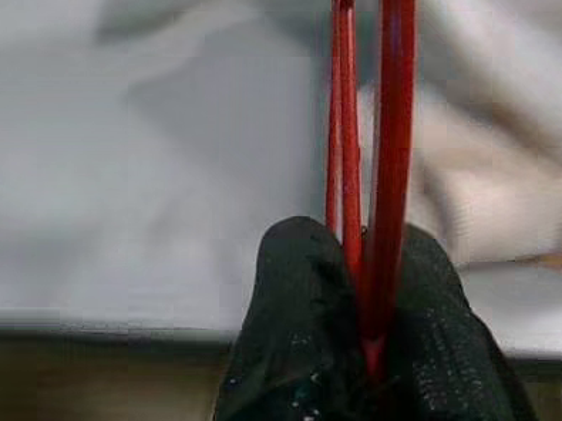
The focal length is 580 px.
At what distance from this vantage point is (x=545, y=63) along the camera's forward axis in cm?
15.5

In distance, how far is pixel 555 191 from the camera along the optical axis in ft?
0.51

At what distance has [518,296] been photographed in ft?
0.51

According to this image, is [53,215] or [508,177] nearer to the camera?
[508,177]

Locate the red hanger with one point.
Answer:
[373,61]

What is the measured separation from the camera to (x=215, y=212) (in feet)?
0.63

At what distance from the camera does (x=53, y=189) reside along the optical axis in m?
0.20

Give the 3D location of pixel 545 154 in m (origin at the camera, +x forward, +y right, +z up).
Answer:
(0.160, 0.077, 0.016)

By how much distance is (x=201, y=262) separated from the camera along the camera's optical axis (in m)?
0.18

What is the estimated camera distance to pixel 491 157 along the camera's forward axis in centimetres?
16.1

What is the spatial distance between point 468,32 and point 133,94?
13.8 cm

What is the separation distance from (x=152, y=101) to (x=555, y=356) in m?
0.17

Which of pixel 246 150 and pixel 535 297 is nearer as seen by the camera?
pixel 535 297

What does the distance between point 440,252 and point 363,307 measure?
0.02 metres

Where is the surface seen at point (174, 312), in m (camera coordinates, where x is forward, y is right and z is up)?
(0.166, -0.031, -0.030)

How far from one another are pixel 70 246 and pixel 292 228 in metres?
0.12

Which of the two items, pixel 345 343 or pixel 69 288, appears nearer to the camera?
pixel 345 343

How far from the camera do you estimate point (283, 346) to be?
2.41 inches
